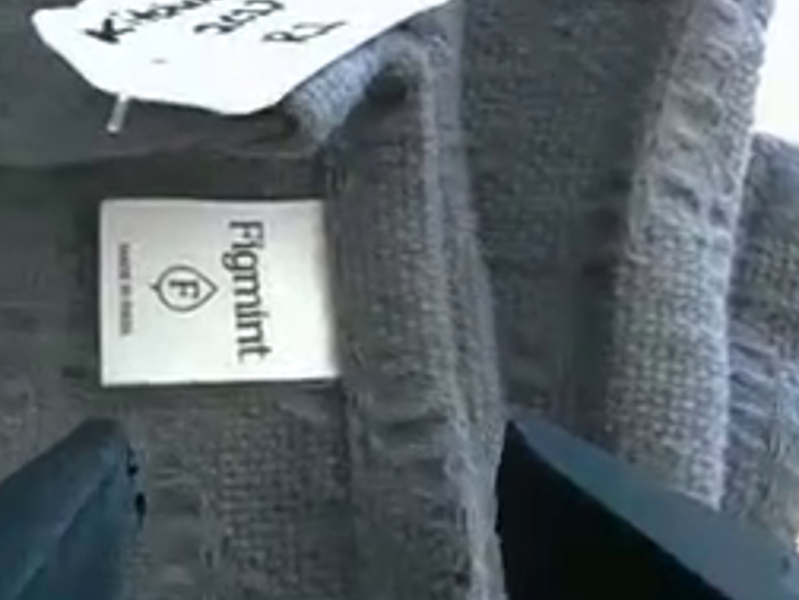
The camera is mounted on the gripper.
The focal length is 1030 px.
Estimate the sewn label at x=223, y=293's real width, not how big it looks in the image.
3.4 cm.

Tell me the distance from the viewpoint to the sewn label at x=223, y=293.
15.3 cm.

